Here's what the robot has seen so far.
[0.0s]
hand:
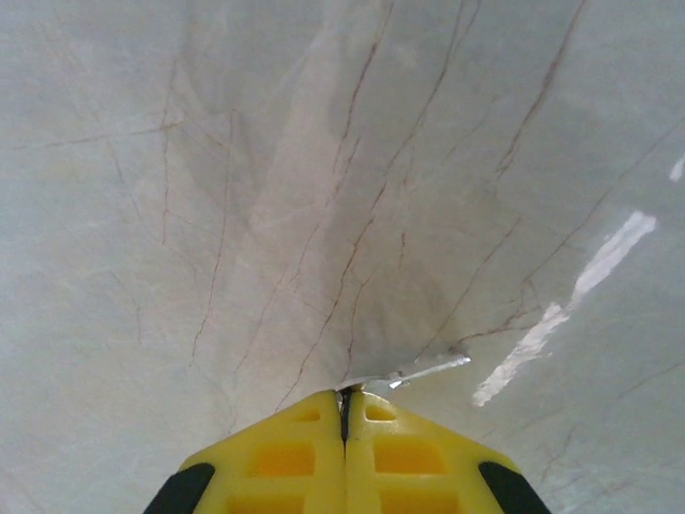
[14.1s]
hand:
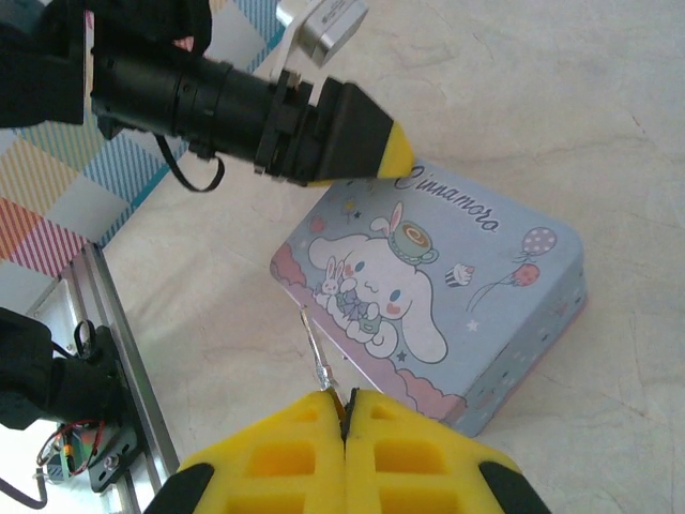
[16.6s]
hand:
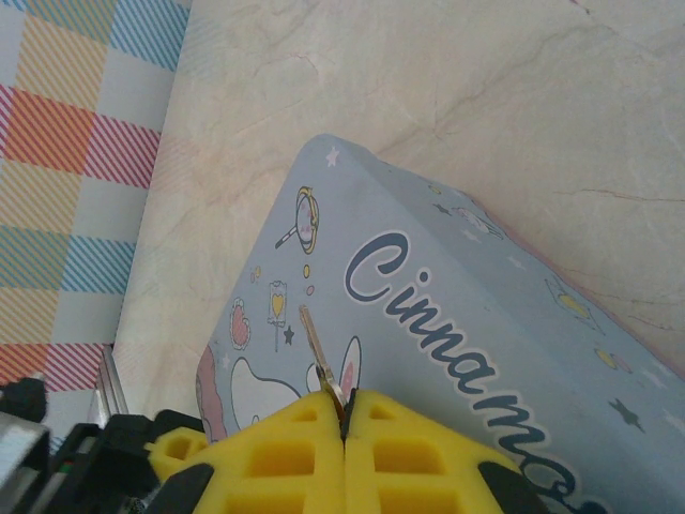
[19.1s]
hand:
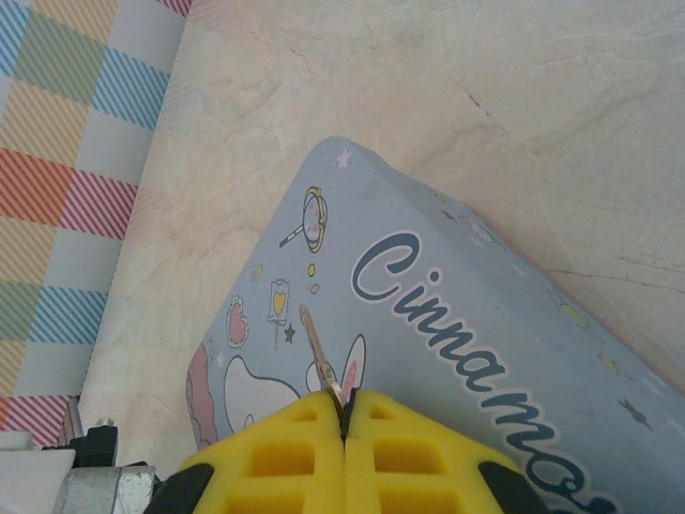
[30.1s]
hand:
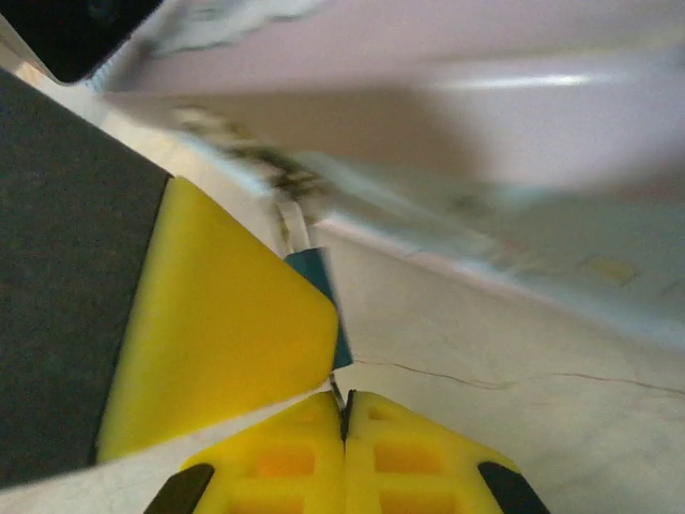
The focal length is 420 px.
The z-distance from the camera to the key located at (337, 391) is 9.3 cm.
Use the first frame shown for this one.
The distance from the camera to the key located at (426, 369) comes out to 9.3 cm.
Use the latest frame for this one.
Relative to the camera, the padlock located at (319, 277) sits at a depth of 9.8 cm.
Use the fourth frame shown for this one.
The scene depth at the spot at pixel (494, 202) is 17.1 cm.
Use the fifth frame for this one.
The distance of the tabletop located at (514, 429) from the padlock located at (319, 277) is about 5.6 cm.
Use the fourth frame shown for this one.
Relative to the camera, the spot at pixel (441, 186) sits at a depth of 19.3 cm.
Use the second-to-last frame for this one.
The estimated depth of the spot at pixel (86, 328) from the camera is 64.7 cm.
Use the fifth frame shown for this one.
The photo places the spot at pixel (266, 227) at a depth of 19.3 cm.
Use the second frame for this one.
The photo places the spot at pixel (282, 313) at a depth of 39.1 cm.
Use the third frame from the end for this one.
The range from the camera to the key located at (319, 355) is 12.4 cm.
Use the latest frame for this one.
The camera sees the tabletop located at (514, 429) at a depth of 9.3 cm.
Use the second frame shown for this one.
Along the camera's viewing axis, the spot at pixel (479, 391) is 21.2 cm out.
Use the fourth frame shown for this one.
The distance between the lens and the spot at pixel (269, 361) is 14.7 cm.
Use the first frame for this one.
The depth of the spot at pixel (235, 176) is 8.2 cm.
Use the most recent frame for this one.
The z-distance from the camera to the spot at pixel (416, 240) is 13.1 cm.
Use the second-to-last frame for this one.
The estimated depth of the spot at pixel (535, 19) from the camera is 17.3 cm.
